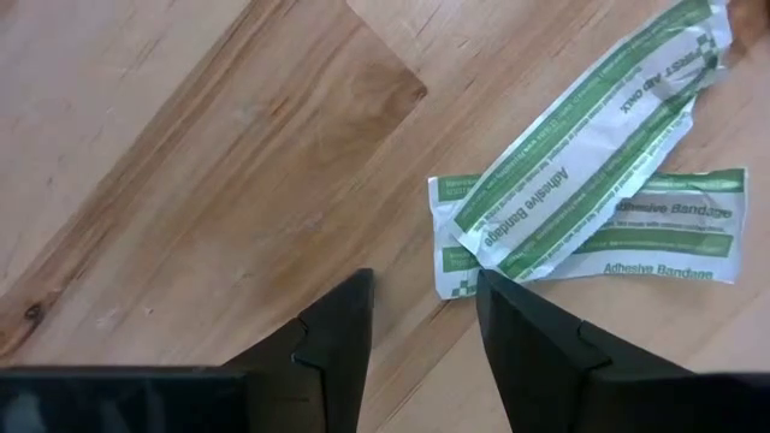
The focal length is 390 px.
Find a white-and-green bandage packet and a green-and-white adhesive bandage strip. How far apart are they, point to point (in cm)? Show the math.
White-and-green bandage packet: pixel (669, 235), depth ≈ 9.8 cm
Green-and-white adhesive bandage strip: pixel (584, 156), depth ≈ 9.0 cm
Offset across the image ≈ 3.2 cm
Depth offset = 9.8 - 9.0 = 0.8 cm
Straight-line distance = √(offset across the image² + depth offset²) = √(3.2² + 0.8²) = 3.3 cm
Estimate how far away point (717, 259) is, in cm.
10.0
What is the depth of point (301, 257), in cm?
9.1
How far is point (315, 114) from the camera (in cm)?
8.2
